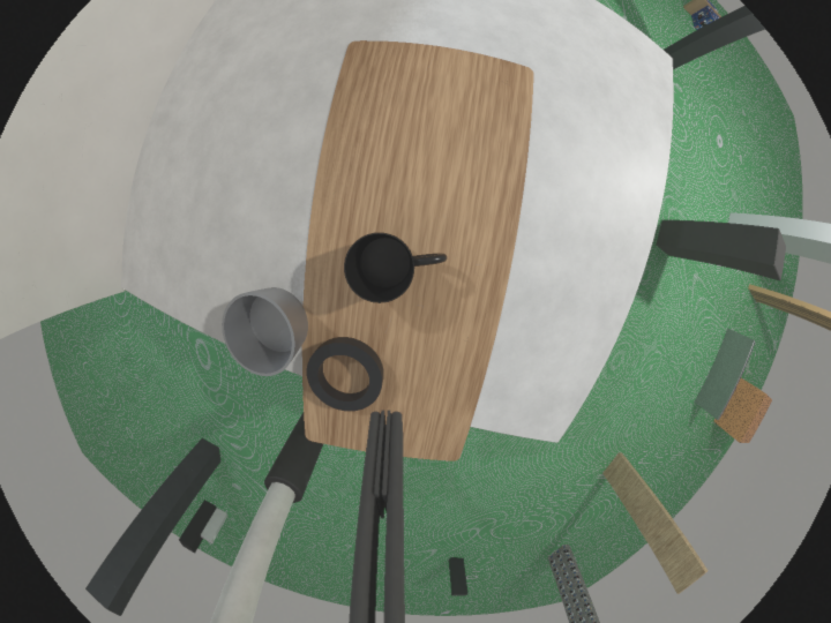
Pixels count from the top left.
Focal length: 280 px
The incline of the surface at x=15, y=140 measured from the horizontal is 90 degrees.
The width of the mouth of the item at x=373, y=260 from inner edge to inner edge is 7.4 centimetres.
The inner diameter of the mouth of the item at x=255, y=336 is 10.8 centimetres.
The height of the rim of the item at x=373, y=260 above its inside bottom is 6.3 centimetres.
